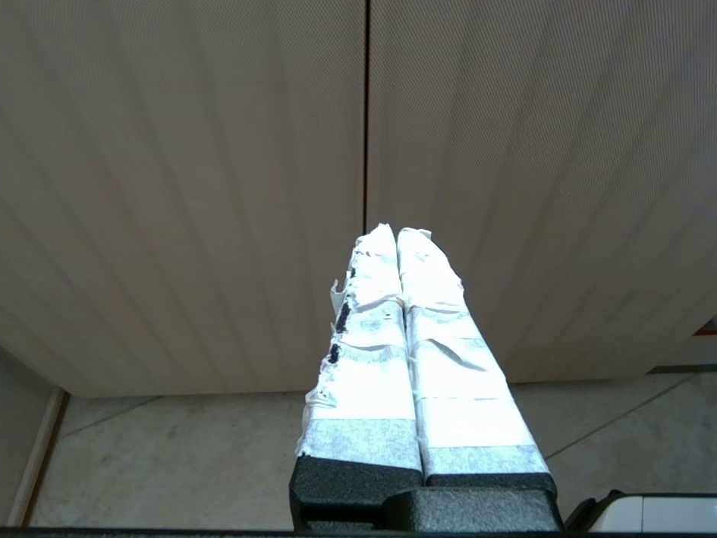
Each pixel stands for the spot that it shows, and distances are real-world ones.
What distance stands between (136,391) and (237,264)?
35.4 cm

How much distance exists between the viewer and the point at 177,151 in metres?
0.337

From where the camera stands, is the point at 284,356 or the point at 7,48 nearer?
the point at 7,48

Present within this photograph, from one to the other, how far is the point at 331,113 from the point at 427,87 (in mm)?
62

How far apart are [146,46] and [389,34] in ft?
0.447

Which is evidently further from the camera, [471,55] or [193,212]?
[193,212]

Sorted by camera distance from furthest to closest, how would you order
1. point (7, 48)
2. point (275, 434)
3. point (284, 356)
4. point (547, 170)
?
1. point (275, 434)
2. point (284, 356)
3. point (547, 170)
4. point (7, 48)

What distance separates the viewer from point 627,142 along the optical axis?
1.140ft

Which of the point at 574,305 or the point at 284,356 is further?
the point at 284,356

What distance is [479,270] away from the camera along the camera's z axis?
1.548ft

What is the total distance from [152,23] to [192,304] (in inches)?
11.59

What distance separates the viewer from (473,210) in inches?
15.79

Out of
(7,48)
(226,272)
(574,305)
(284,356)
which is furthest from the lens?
(284,356)

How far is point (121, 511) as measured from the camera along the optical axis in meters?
0.650

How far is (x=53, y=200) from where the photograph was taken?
371 millimetres

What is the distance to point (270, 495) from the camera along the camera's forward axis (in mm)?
664

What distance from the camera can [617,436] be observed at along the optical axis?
0.717 meters

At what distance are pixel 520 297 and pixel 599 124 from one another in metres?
0.222

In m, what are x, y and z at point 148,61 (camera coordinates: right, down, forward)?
(-0.121, -0.119, 0.282)

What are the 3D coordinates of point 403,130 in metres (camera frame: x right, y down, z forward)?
(0.030, -0.093, 0.331)

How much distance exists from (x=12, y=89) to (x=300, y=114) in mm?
172

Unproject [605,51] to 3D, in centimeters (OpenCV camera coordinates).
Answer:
(14.5, -12.8, 29.0)

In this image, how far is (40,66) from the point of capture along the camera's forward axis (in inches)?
11.06
